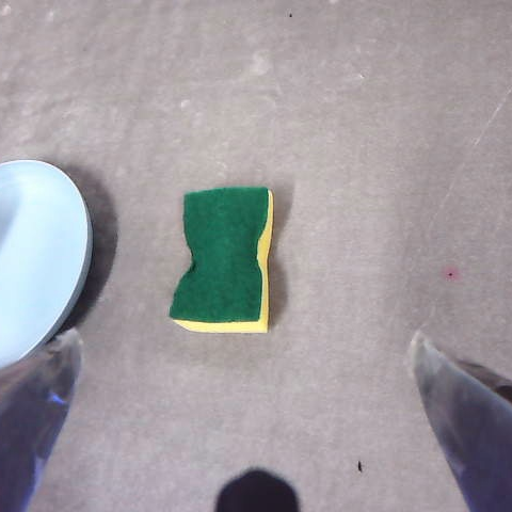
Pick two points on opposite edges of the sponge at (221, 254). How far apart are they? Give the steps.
True size ≈ 10.4 cm
Opposite edges: (218, 332), (225, 188)
Size in pixels = sqrt((225 - 218)^2 + (332 - 188)^2) = 144 px
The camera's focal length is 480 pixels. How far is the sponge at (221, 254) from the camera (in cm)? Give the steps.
Distance = focal length * true size / size in pixels = 480 * 10.4 / 144 = 34.7 cm
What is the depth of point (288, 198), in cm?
37.2
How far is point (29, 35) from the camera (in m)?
0.558
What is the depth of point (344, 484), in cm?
29.1
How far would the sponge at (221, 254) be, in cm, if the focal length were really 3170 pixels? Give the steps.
Distance = focal length * true size / size in pixels = 3170 * 10.4 / 144 = 228.9 cm
